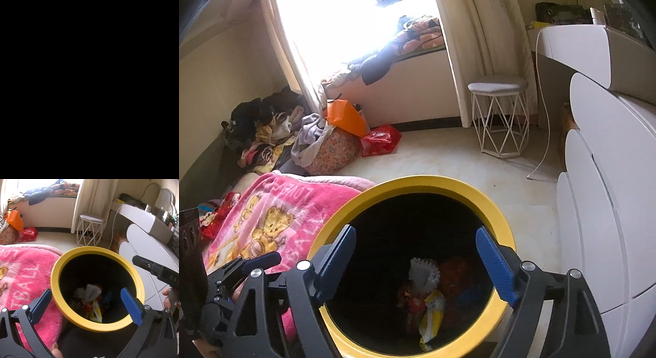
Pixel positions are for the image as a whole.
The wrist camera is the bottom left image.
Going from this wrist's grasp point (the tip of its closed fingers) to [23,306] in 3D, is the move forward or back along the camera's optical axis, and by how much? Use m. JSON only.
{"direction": "back", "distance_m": 0.073}

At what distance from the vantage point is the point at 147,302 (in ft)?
1.33

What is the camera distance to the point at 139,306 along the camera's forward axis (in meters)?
0.07

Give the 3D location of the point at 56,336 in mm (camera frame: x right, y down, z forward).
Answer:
(-67, 144, 127)

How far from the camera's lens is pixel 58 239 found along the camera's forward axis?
120.0 cm

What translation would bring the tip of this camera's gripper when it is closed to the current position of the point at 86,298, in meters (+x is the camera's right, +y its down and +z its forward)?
(-0.004, 0.089, 0.196)

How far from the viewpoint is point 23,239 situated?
0.99 meters

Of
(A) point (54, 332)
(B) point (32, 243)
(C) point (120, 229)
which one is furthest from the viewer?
(C) point (120, 229)

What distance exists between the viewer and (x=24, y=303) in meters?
0.14

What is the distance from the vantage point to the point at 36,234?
1147 millimetres

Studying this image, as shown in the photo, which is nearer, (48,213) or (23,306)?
(23,306)

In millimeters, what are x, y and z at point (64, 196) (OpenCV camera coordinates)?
(-353, -1057, 869)

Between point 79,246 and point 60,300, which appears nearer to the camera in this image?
point 60,300

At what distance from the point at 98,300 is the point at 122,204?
98.2cm

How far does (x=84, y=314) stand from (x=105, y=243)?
127.2 cm

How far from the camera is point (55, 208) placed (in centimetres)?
99.1

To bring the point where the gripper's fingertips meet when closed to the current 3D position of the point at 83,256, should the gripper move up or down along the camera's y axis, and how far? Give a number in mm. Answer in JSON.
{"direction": "up", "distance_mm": 74}

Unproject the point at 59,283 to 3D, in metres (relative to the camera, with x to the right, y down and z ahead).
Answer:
(-0.069, 0.035, 0.183)

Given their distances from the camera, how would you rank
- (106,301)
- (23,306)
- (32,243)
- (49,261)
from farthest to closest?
(32,243) → (106,301) → (49,261) → (23,306)

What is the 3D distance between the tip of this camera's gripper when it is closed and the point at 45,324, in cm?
12.4

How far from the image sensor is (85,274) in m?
0.33

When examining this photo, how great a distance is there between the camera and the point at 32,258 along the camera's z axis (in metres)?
0.23

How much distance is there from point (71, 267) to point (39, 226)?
1.43m

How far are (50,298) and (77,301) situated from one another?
24.2 cm

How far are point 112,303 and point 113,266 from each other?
159 millimetres

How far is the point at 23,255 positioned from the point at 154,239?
27.49 inches
